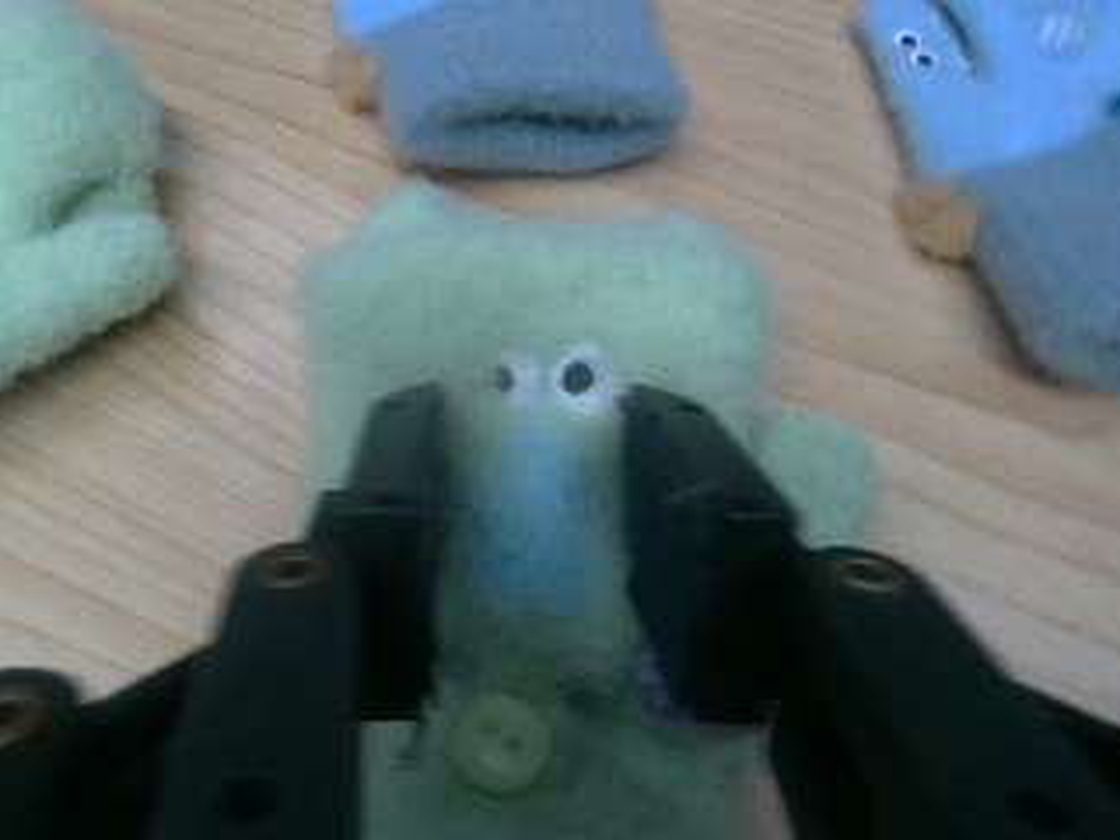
the button at (x=498, y=729) width: 0.010 meters.
the button at (x=498, y=729) camera distance: 0.080 meters.
